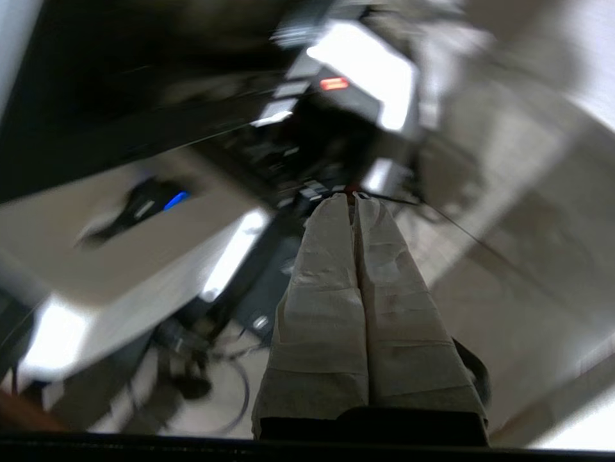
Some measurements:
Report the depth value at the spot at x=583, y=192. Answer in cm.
That's 99 cm.
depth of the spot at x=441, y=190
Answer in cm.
Close to 110 cm.
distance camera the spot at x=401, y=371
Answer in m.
I'd estimate 0.08 m.
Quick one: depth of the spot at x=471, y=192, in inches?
42 in or so.
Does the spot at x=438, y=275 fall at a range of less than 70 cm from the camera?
No.
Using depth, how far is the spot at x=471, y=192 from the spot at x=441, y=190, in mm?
Somewhere around 74 mm.
